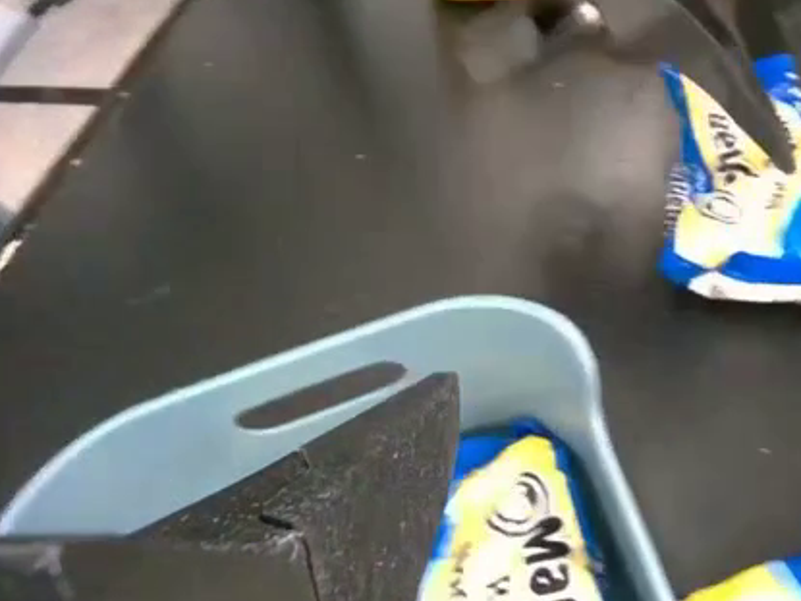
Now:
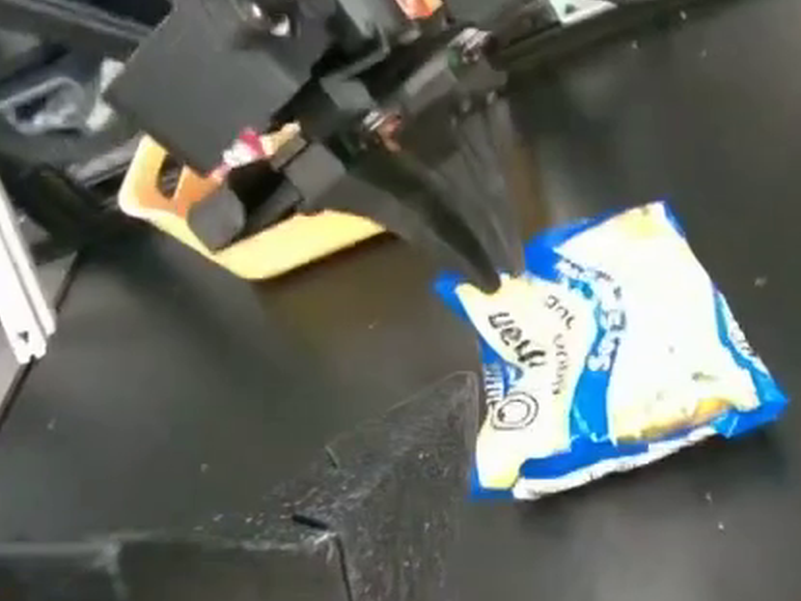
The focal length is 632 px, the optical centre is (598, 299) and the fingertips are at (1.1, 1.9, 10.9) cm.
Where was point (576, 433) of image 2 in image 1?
[788, 248]
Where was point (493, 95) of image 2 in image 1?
out of view
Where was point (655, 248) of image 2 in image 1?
out of view
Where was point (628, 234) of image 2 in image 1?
out of view
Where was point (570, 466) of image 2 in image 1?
[767, 278]
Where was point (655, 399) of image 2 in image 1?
out of view
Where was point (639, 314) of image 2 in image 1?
out of view
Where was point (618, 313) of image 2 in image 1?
out of view
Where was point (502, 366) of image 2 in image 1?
[701, 170]
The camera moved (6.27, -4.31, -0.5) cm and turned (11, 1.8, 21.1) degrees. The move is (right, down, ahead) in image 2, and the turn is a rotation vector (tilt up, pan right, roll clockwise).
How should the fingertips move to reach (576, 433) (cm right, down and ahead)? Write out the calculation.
Same point in image 1: (788, 248)
Lens distortion: small
Without the rotation = (788, 248) rotated by (-11, -1.8, -21.1) degrees = (757, 306)
Parallax in x = 757 - 576 = 181 px
Pixels from centre = 757 - 598 = 159 px
Depth = (focal length * move right - pixels from centre * move ahead) / parallax = (632 * 6.27 - 159 * (-0.5)) / 181 = (3962.64 - (-79.5)) / 181 = 4042.14 / 181 = 22.3 cm
Right of the camera = (x - centre x) * depth / focal length = (576 - 598) * 22.3 / 632 = -0.8 cm
Down from the camera = (y - centre y) * depth / focal length = (433 - 299) * 22.3 / 632 = 4.7 cm
From the fingertips = (right, down, depth) - fingertips = (-0.8, 4.7, 22.3) - (1.1, 1.9, 10.9) = (-1.9, 2.8, 11.4) cm
Between the fingers? no
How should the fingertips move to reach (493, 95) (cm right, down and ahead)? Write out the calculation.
Same point in image 1: out of view, so can't triangulate
Depth by eye ~ 24.1 cm
Right of the camera = (x - centre x) * depth / focal length = (493 - 598) * 24.1 / 632 = -4.0 cm
Down from the camera = (y - centre y) * depth / focal length = (95 - 299) * 24.1 / 632 = -7.8 cm
From the fingertips = (right, down, depth) - fingertips = (-4.0, -7.8, 24.1) - (1.1, 1.9, 10.9) = (-5.1, -9.7, 13.2) cm
Between the fingers? no
